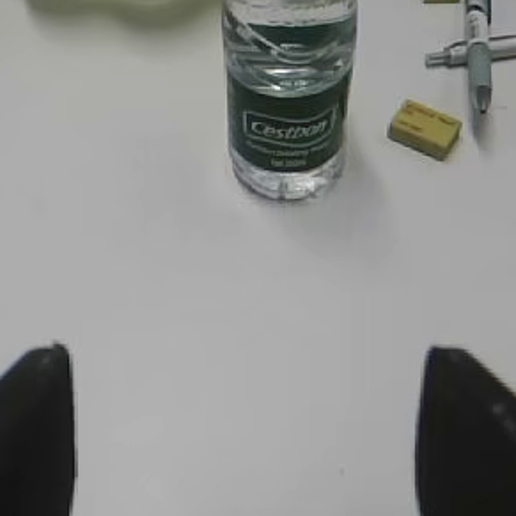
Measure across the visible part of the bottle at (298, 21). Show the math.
Real size ≈ 5.5 cm
Edges: (222, 21), (355, 21)
Apparent size = 355 − 222 = 133 px
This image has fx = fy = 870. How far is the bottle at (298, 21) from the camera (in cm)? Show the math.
Depth = focal length × real size / apparent size = 870 × 5.5 / 133 = 36.0 cm
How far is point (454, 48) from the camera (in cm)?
48.9
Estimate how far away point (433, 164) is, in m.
0.447
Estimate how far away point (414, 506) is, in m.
0.340
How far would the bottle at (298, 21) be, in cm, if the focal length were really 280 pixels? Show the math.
Depth = focal length × real size / apparent size = 280 × 5.5 / 133 = 11.6 cm
